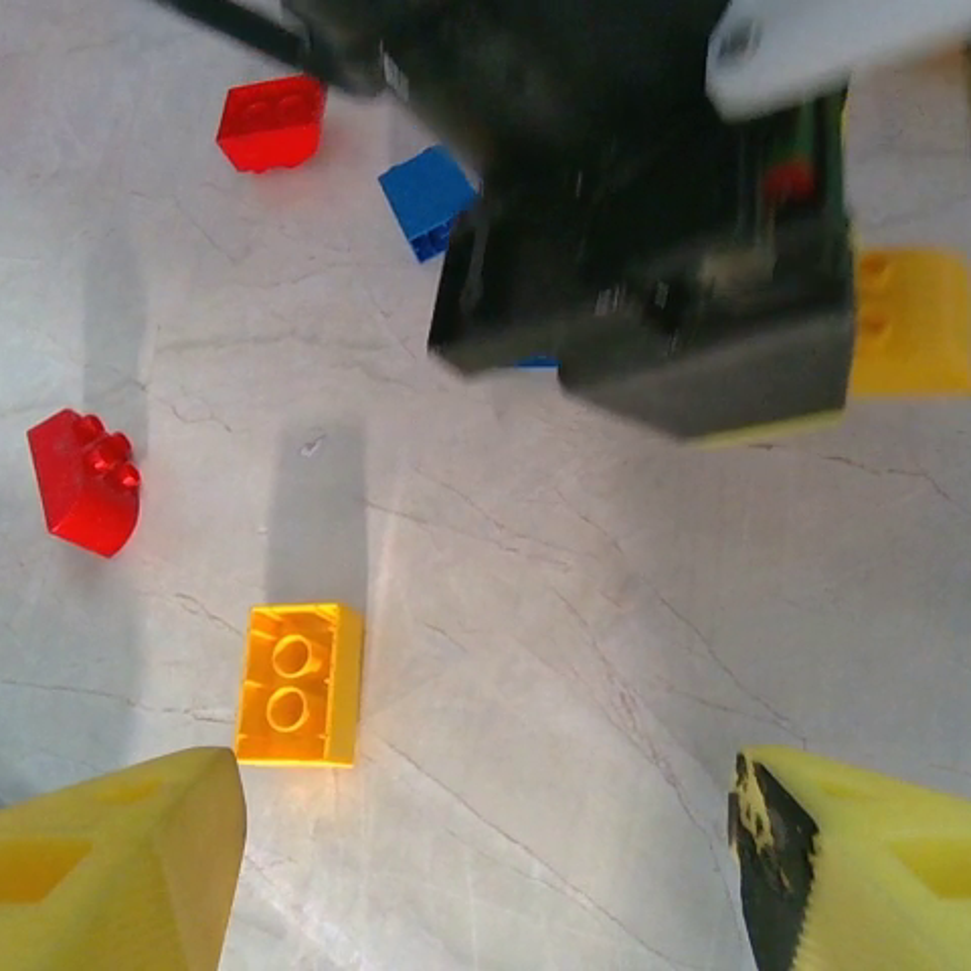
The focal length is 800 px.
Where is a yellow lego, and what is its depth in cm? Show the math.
Pixel: (300, 702)
Edges: (294, 762), (305, 605)
Span in the image = √((305 − 294)² + (762 − 605)²) = 157 px
Physical span ≈ 4.7 cm
Depth = focal length × physical span / span in the image = 800 × 4.7 / 157 = 23.9 cm
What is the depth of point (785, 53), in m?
0.107
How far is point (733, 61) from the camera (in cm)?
11.1
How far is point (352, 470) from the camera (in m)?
0.289
